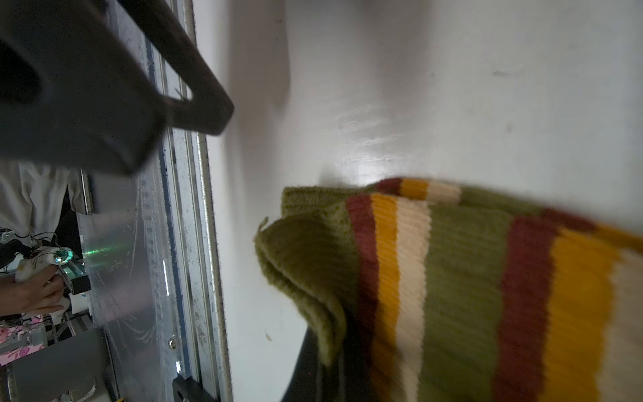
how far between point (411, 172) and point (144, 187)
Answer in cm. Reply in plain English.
Taking depth into account, point (411, 172) and point (144, 187) are 25.5 cm apart.

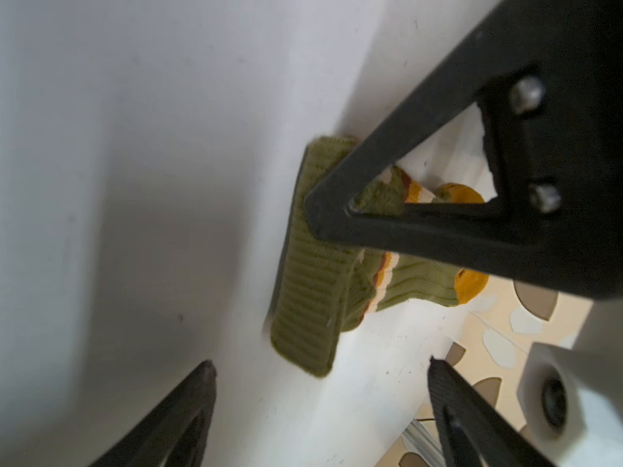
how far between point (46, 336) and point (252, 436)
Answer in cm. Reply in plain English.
Taking depth into account, point (46, 336) and point (252, 436) are 12.5 cm apart.

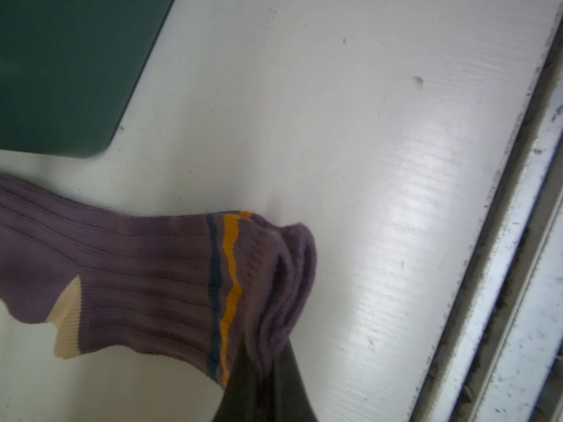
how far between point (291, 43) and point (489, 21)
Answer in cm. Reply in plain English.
Taking depth into account, point (291, 43) and point (489, 21) are 9.6 cm apart.

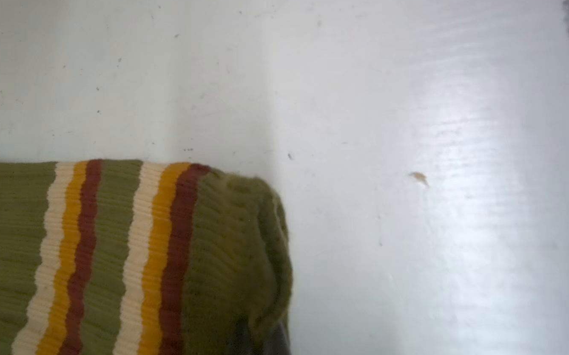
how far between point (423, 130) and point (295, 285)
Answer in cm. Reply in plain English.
Taking depth into account, point (423, 130) and point (295, 285) are 6.6 cm apart.

